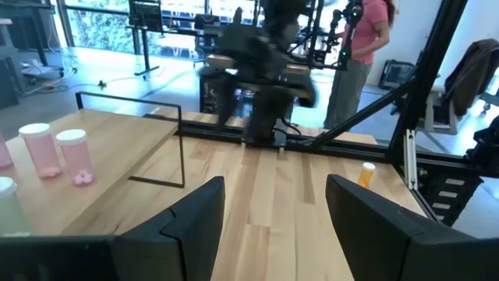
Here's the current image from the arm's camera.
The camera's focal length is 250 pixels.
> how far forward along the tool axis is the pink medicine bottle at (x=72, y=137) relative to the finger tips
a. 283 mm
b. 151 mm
b.
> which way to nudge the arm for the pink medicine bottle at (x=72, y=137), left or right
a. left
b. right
a.
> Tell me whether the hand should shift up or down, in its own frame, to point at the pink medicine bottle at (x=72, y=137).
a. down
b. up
a.
